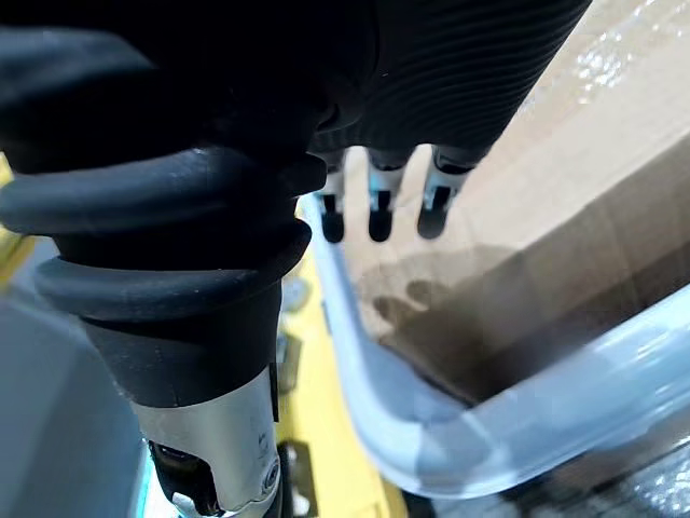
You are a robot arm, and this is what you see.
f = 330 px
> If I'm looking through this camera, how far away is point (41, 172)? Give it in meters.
0.046 m
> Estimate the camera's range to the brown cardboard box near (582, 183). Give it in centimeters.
12.9 cm
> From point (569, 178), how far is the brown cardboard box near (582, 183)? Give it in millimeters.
6 mm
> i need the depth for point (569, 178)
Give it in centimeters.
13.3 cm
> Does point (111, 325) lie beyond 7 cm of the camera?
no
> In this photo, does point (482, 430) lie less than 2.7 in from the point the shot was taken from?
no
